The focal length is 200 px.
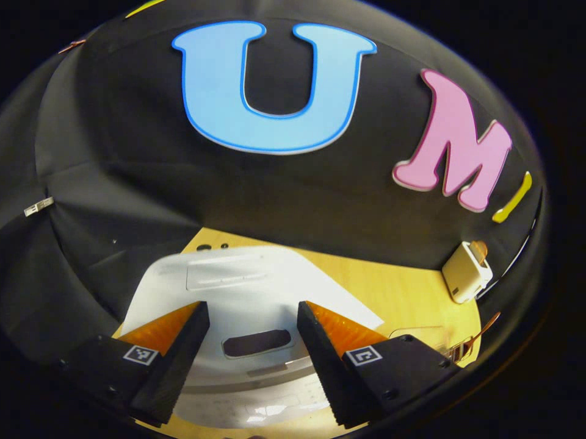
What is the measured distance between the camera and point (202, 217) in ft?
1.635

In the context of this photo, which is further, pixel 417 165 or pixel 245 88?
pixel 417 165

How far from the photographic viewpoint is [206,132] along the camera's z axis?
29.8 centimetres

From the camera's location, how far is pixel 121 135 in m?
0.280

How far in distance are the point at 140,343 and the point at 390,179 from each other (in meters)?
0.437

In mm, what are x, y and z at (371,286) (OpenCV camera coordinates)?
(242, 218, 522)

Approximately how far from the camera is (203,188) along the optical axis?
40.8cm

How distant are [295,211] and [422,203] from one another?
0.308 meters

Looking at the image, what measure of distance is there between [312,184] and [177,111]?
0.308 metres

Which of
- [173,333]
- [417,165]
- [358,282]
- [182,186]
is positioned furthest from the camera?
[358,282]

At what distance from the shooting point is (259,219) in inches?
19.05

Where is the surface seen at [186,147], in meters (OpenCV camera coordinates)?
(-0.204, -0.167, 0.324)

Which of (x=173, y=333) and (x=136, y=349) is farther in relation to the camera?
(x=173, y=333)

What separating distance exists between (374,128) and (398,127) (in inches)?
1.93

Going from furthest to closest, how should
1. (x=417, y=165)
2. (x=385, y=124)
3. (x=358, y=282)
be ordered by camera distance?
1. (x=358, y=282)
2. (x=417, y=165)
3. (x=385, y=124)

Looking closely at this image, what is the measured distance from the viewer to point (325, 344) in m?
0.091

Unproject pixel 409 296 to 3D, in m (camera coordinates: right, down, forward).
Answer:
(0.387, 0.266, 0.502)

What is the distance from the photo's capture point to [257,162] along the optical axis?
0.350 m

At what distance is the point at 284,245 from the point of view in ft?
1.884

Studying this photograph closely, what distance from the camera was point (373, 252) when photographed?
22.11 inches

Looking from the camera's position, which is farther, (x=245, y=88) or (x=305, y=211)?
(x=305, y=211)

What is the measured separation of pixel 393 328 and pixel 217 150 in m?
0.631

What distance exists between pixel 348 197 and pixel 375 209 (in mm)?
76
